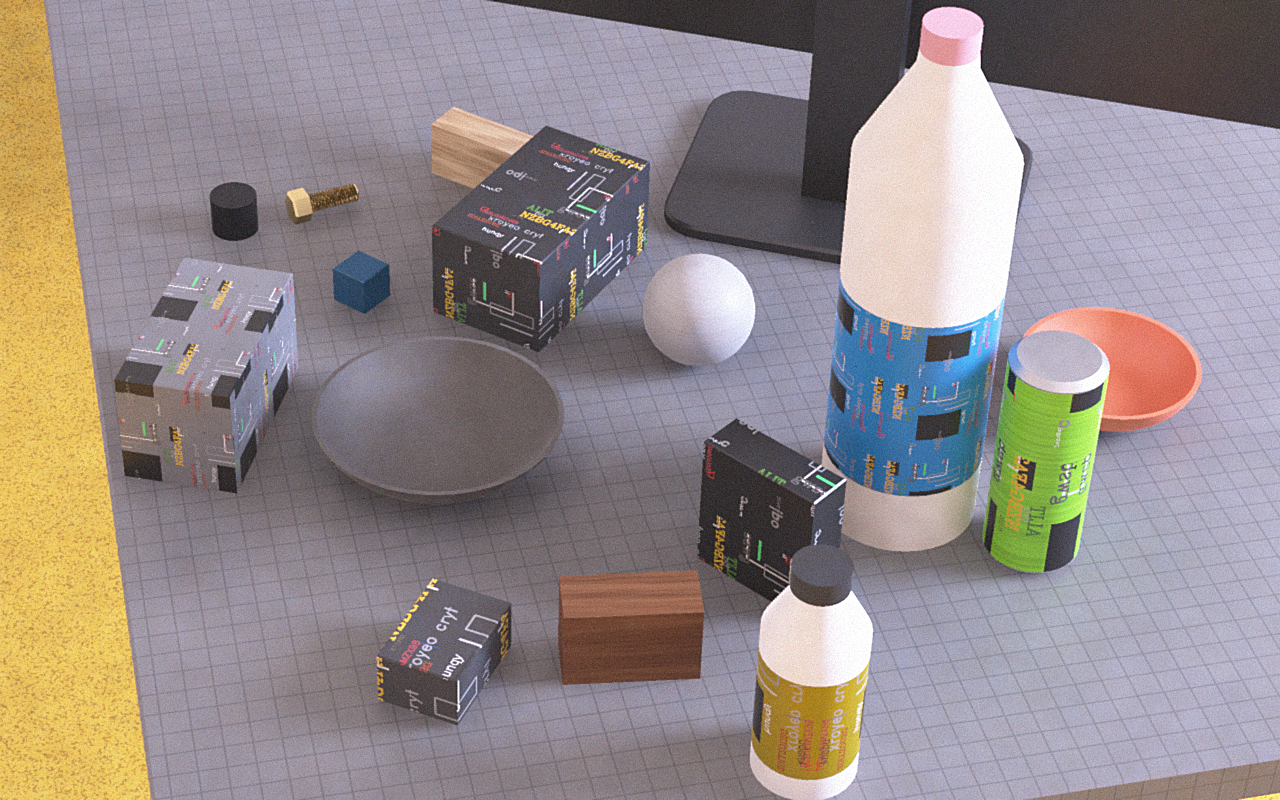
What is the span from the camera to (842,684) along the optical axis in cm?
133.7

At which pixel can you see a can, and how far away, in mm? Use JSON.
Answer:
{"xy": [1044, 450], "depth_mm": 1461}

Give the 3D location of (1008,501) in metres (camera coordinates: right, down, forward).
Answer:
(0.198, 0.055, 1.493)

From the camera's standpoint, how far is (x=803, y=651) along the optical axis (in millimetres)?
1325

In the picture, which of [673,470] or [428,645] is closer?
[428,645]

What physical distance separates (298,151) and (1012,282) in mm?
474

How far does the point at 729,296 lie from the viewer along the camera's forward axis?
161.7 centimetres

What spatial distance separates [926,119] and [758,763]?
1.090ft

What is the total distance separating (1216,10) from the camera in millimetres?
1658

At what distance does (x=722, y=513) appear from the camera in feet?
4.882

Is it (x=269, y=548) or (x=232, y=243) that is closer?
(x=269, y=548)

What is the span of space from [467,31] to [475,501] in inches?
19.90

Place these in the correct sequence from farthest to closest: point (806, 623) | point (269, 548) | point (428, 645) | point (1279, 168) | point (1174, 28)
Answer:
point (1279, 168), point (1174, 28), point (269, 548), point (428, 645), point (806, 623)

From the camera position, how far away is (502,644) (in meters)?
1.448

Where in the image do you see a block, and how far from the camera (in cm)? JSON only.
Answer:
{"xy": [471, 146], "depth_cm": 177.6}

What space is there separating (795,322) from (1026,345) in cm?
25.7

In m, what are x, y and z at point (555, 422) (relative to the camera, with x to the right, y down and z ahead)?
(-0.048, 0.013, 1.567)

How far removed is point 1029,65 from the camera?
5.620 feet

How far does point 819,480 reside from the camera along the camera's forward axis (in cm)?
144.7
